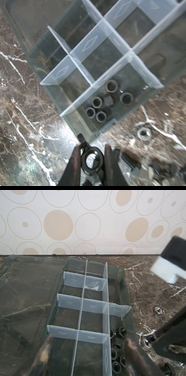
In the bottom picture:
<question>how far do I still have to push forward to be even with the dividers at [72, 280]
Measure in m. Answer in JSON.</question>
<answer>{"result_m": 0.248}</answer>
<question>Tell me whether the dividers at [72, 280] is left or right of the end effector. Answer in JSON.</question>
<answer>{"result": "left"}</answer>
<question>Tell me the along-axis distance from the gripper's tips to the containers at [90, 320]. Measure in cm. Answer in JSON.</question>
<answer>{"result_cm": 16.6}</answer>
